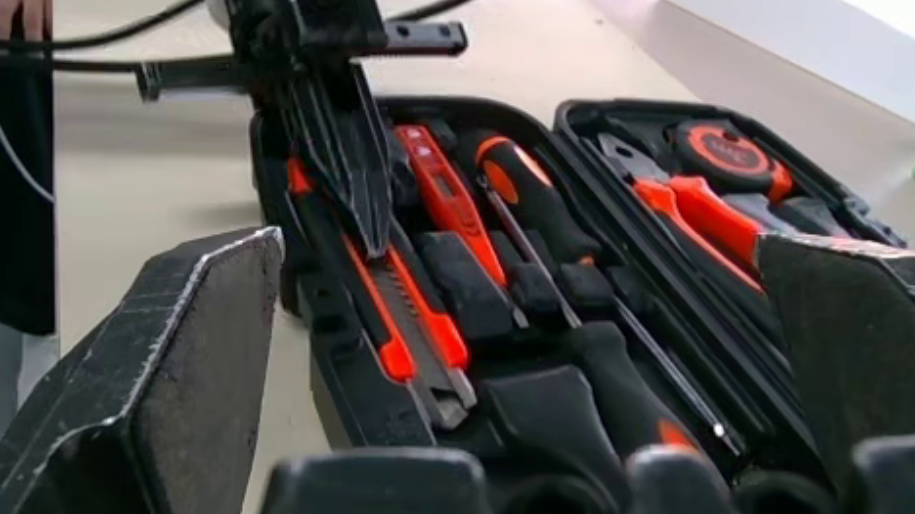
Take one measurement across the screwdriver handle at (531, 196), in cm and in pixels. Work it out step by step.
True size ~ 2.0 cm
Endpoints: (513, 212), (550, 182)
Size in the image = sqrt((550 - 513)**2 + (212 - 182)**2) = 48 px
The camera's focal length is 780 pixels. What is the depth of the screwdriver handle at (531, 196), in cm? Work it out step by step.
Distance = focal length * true size / size in the image = 780 * 2.0 / 48 = 32.5 cm
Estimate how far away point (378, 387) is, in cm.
21.6
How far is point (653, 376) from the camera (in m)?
0.25
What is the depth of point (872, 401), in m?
0.07
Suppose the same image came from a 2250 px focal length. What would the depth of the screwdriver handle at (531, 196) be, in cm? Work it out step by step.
Distance = focal length * true size / size in the image = 2250 * 2.0 / 48 = 93.8 cm
